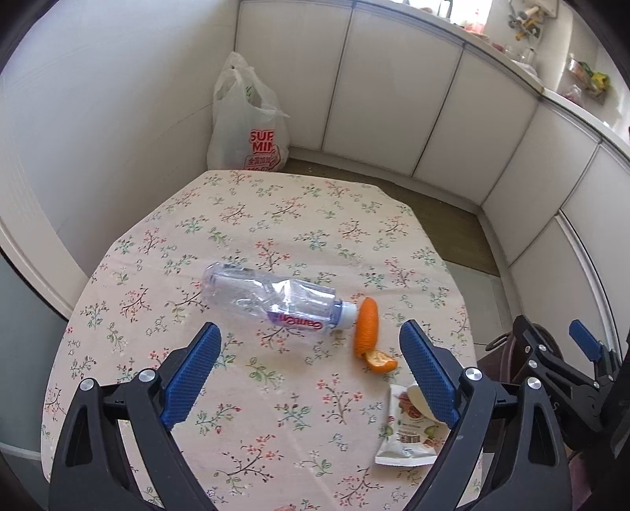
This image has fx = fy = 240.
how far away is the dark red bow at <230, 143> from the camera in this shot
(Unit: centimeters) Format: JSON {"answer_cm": null}
Is a floral-print cloth visible? Format: JSON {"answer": true}
Find the depth of point <167, 415>. (Unit: centimeters) Format: JSON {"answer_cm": 5.6}
